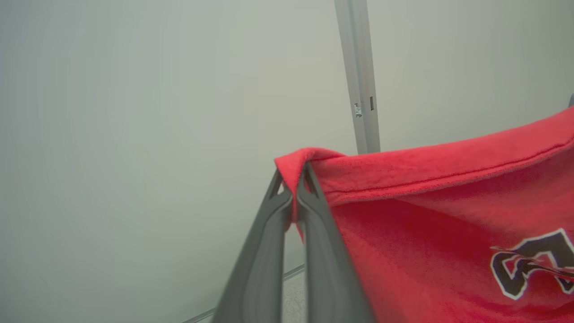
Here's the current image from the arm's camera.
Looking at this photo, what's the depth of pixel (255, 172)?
0.509 m, roughly.
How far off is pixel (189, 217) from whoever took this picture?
I'd say 0.501 m.
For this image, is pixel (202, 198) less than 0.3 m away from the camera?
no
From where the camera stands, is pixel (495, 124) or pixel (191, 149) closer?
Pixel (191, 149) is closer.
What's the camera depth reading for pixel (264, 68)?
The camera is 0.442 m from pixel (264, 68).
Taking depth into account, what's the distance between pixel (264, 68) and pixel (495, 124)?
About 0.744 m, straight-line.
